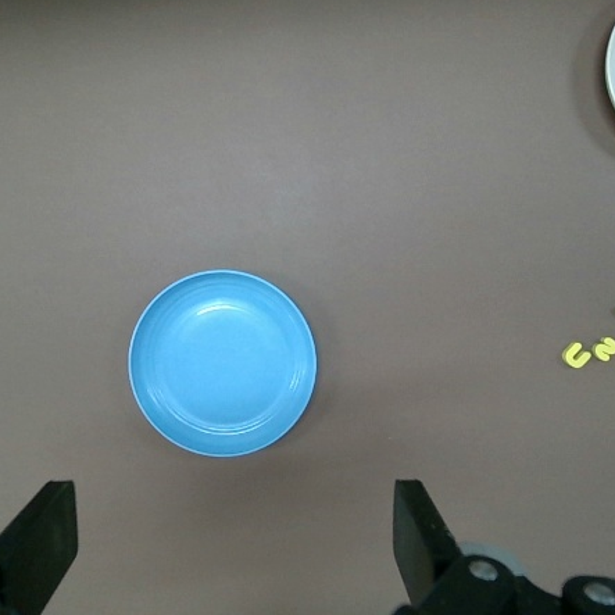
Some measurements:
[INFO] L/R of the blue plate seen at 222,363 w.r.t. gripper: left
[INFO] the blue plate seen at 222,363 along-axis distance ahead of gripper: 41.5 cm
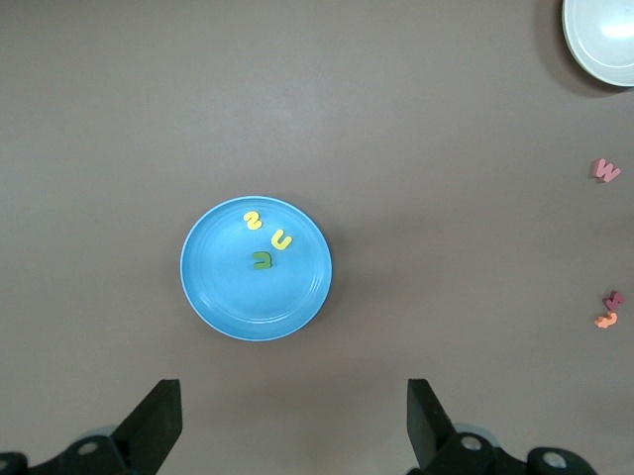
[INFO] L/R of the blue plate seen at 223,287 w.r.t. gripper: left
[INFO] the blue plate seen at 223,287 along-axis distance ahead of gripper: 35.8 cm
